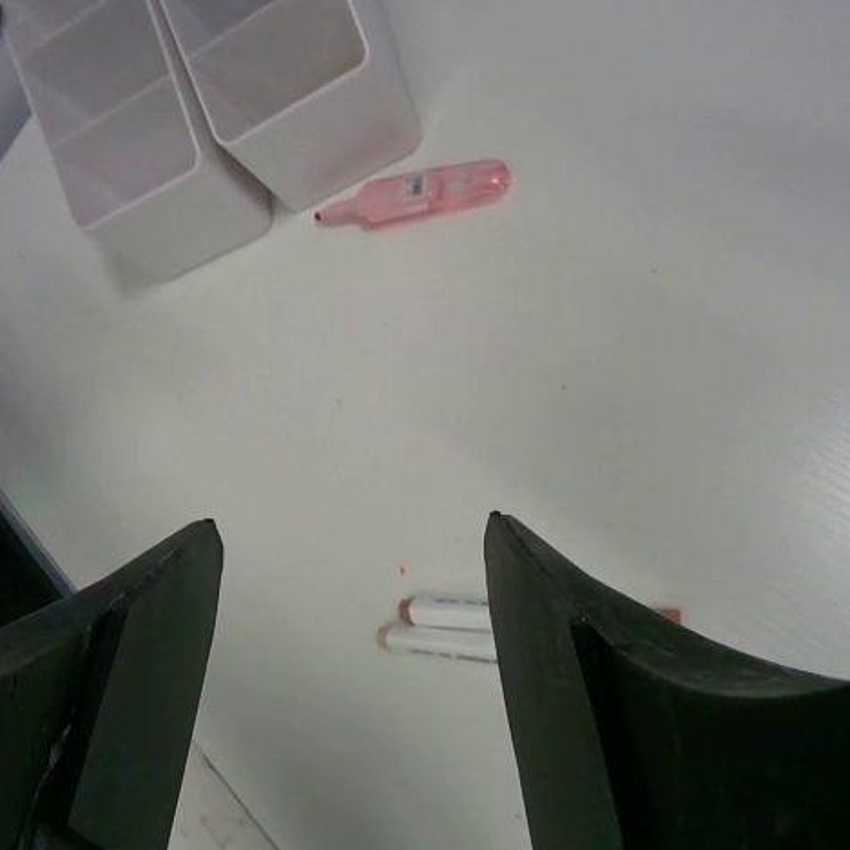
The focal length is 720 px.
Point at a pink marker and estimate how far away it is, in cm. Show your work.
Location: (448, 189)
Endpoints: (315, 217), (510, 175)
Size in pixels = √((510 − 315)² + (217 − 175)²) = 199 px
True size ≈ 11.6 cm
Depth = focal length × true size / size in pixels = 720 × 11.6 / 199 = 42.0 cm
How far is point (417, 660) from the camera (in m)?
0.33
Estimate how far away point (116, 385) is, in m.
0.47
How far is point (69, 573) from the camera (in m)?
0.45
